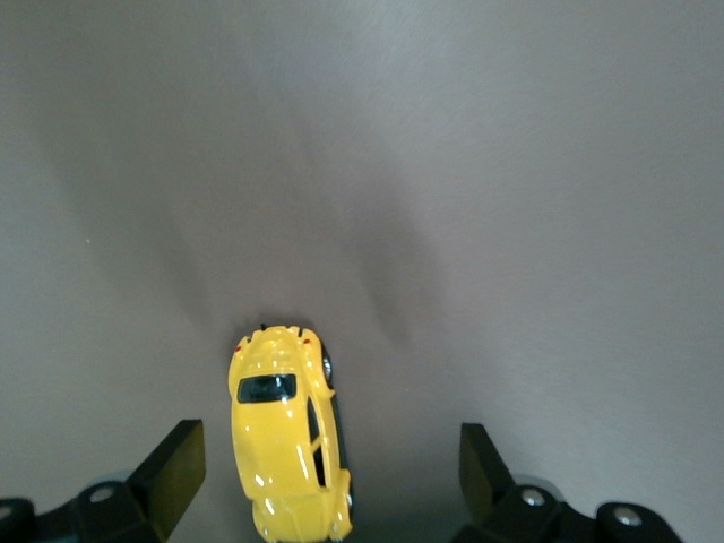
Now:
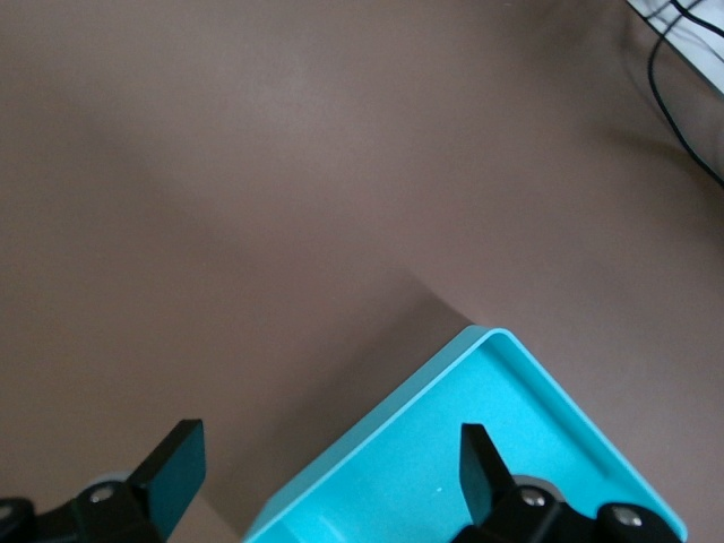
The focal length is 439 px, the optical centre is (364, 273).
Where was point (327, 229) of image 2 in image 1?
[357, 279]
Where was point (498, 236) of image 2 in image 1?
[700, 438]
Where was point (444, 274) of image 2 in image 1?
[552, 462]
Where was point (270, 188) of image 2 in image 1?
[273, 148]
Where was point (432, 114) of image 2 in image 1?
[689, 124]
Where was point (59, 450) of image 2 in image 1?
out of view
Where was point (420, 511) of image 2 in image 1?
out of view
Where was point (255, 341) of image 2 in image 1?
[138, 430]
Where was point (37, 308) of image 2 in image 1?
out of view
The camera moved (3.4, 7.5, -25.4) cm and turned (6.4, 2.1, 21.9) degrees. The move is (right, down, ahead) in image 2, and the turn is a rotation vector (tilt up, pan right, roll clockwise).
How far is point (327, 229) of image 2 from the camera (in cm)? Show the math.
Match in image 1: (357, 279)
Lens distortion: small
Without the rotation = (357, 279) rotated by (-6.4, -2.1, -21.9) degrees = (353, 332)
Shift in y = 332 - 229 = 103 px
Pixels from centre = 332 - 273 = 59 px
Depth = (focal length × move down - pixels from centre × move ahead) / shift = (439 × 7.5 - 59 × (-25.4)) / 103 = (3292.5 - (-1498.6)) / 103 = 4791.1 / 103 = 46.5 cm
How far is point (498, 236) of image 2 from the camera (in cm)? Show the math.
Match in image 1: (700, 438)
Lens distortion: small
Without the rotation = (700, 438) rotated by (-6.4, -2.1, -21.9) degrees = (731, 352)
Shift in x = 731 - 498 = 233 px
Pixels from centre = 731 - 364 = 367 px
Depth = (focal length × move right - pixels from centre × move ahead) / shift = (439 × 3.4 - 367 × (-25.4)) / 233 = (1492.6 - (-9321.8)) / 233 = 10814.4 / 233 = 46.4 cm
